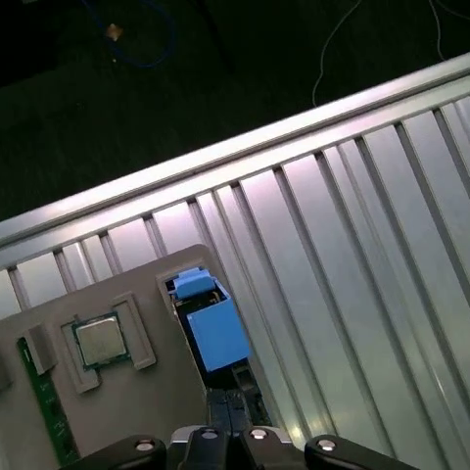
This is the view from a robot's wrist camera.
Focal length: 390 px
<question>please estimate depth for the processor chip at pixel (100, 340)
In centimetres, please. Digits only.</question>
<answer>29.7</answer>
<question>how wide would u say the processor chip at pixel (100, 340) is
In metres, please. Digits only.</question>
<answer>0.033</answer>
